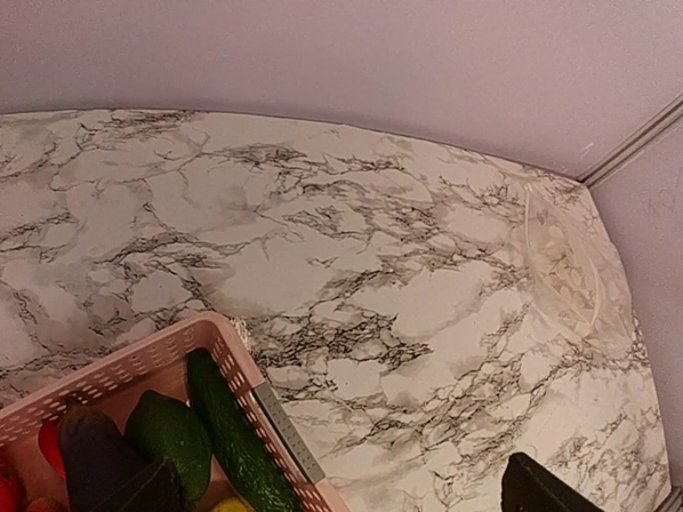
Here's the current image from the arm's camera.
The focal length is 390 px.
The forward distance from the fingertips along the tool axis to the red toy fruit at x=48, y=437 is 84 millimeters.
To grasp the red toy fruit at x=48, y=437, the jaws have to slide left.
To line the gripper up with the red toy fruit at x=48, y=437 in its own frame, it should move 217 millimeters to the left and 107 millimeters down.
